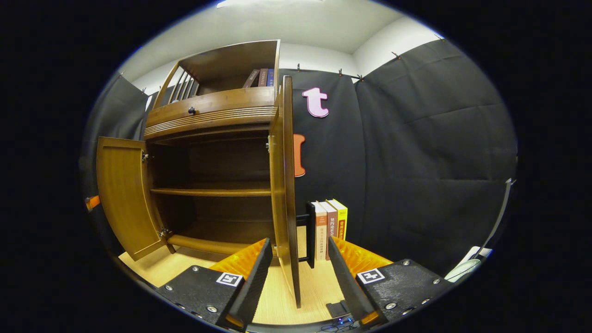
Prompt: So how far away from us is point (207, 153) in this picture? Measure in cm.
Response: approx. 76.2 cm

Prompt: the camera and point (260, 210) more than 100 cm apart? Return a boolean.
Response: false

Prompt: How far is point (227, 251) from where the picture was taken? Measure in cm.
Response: approx. 46.0 cm

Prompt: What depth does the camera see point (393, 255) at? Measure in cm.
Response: approx. 72.3 cm

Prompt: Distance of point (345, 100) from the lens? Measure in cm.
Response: approx. 101.4 cm

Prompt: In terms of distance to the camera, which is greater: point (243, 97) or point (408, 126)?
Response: point (408, 126)

